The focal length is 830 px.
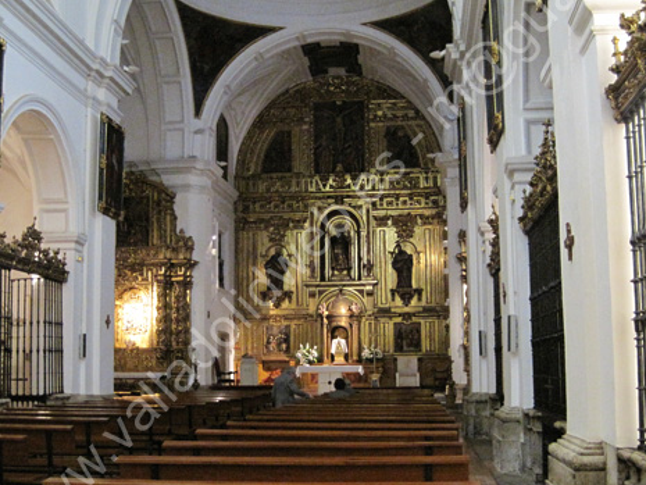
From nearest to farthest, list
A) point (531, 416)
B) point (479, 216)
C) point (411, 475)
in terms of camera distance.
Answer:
point (411, 475), point (531, 416), point (479, 216)

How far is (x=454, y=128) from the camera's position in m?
22.9

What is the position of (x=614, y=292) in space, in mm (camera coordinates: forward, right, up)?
(4978, 1753, -301)

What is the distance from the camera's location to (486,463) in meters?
10.2

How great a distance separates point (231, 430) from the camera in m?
6.52

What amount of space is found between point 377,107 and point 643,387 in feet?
75.2

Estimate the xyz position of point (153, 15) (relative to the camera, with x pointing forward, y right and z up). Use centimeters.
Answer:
(2084, -426, 569)

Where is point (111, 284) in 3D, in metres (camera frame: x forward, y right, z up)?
(15.93, -4.09, -0.81)

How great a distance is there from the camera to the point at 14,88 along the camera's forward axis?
12.2m

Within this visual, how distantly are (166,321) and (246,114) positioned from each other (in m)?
7.93

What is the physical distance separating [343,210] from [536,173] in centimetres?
1898

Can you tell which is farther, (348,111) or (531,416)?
(348,111)

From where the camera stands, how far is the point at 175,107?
2223 cm

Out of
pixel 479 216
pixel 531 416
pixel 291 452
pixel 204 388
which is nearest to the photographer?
pixel 291 452

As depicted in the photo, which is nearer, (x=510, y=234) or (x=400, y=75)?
(x=510, y=234)

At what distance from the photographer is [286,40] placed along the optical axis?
23.2 metres

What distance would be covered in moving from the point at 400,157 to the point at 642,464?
901 inches

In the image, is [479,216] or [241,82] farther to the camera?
[241,82]

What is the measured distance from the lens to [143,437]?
360 inches

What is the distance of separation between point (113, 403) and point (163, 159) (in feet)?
40.3

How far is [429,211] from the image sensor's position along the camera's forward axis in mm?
26420

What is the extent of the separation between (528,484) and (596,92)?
4.69 meters

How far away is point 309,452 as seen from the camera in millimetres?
5452
